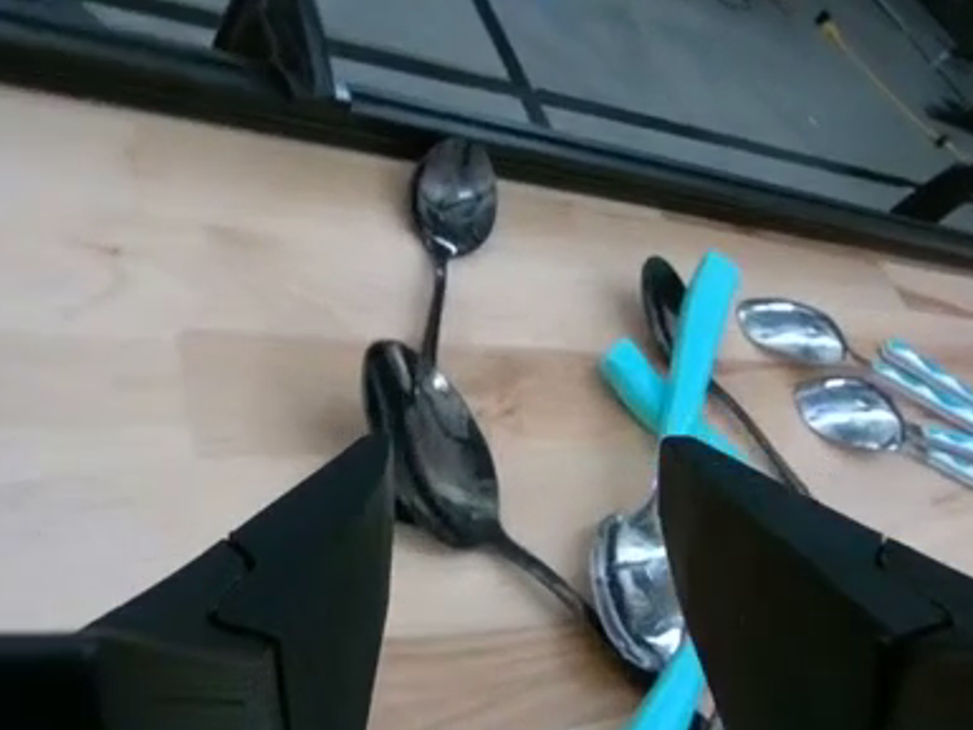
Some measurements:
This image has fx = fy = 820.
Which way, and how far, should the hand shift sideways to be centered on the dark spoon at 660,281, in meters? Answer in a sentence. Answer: In the left-right direction, the dark spoon at 660,281 is displaced from the claw by 0.08 meters to the right.
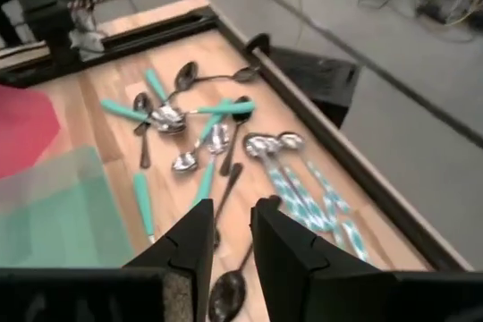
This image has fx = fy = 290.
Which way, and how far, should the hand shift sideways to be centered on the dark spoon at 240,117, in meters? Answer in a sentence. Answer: In the left-right direction, the dark spoon at 240,117 is displaced from the claw by 0.05 meters to the right.
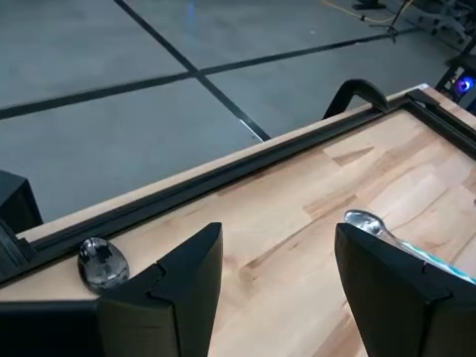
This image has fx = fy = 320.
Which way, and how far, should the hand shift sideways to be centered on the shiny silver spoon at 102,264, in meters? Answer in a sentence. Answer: In the left-right direction, the shiny silver spoon at 102,264 is displaced from the claw by 0.14 meters to the left.
